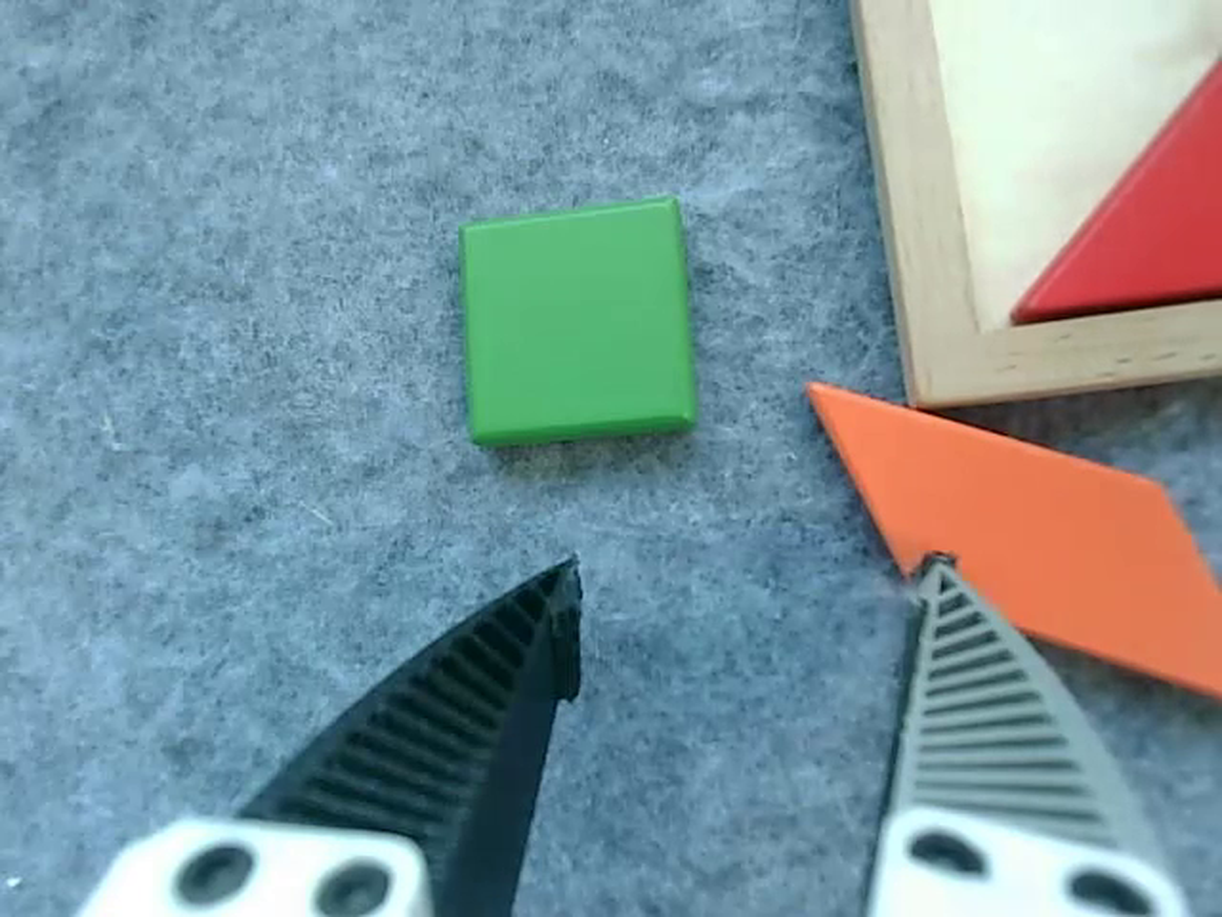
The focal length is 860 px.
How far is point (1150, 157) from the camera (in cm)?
12.0
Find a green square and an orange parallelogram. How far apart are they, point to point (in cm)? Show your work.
Green square: at (575, 319), depth ≈ 12.9 cm
Orange parallelogram: at (1039, 535), depth ≈ 11.7 cm
Difference across the image ≈ 7.0 cm
Depth difference = 12.9 - 11.7 = 1.2 cm
Total distance = √(difference across the image² + depth difference²) = √(7.0² + 1.2²) = 7.1 cm
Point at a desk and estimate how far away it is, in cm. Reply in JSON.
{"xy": [231, 478], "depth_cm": 14.4}
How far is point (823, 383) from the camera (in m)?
0.132
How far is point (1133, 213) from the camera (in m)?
0.120
